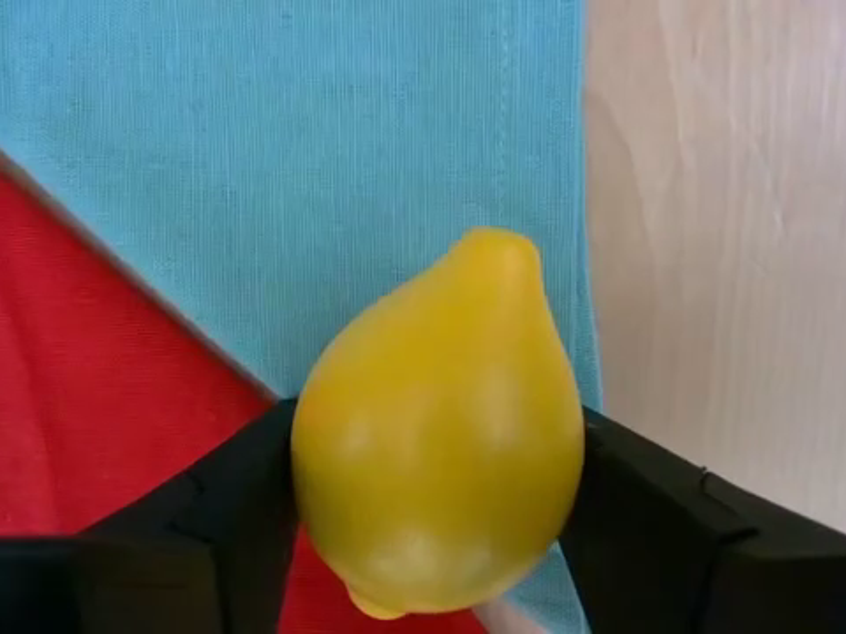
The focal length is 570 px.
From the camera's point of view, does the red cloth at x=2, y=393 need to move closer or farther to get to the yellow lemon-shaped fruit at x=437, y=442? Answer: closer
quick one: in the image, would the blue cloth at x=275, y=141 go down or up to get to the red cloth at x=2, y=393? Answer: down
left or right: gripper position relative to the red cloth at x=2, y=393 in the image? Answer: right
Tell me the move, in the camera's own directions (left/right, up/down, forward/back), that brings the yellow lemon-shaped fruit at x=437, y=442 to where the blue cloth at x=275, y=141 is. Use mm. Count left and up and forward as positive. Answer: (+24, +46, +26)
